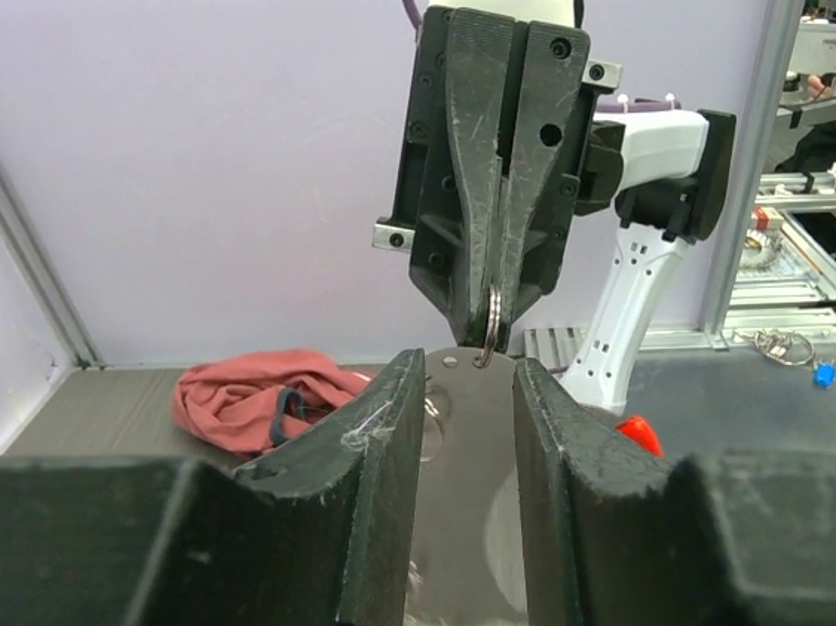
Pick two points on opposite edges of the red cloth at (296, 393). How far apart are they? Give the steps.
True size: about 24.7 cm
Edge pixels: (175, 421), (366, 378)
Apparent size = sqrt((366 - 175)^2 + (421 - 378)^2) = 196 px
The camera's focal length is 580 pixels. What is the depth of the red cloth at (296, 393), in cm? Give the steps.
Depth = focal length * true size / apparent size = 580 * 24.7 / 196 = 73.1 cm
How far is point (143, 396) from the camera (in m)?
0.844
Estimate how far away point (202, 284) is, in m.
0.877
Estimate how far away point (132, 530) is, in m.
0.033
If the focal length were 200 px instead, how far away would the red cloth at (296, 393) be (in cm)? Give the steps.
Depth = focal length * true size / apparent size = 200 * 24.7 / 196 = 25.2 cm
